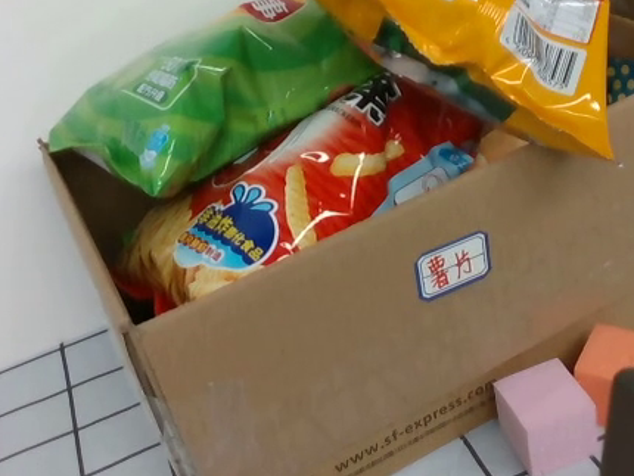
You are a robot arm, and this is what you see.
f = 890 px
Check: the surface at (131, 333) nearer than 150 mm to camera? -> nope
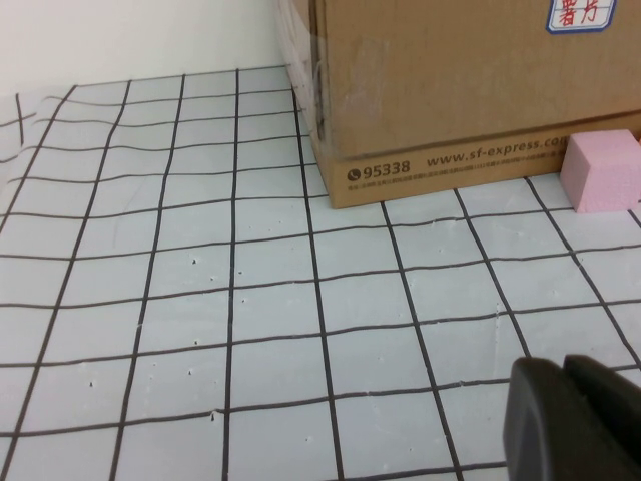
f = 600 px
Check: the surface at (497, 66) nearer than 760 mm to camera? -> yep
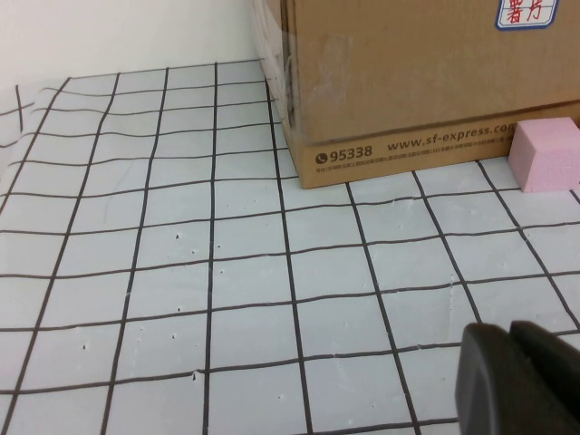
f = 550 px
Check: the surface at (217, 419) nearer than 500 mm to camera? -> yep
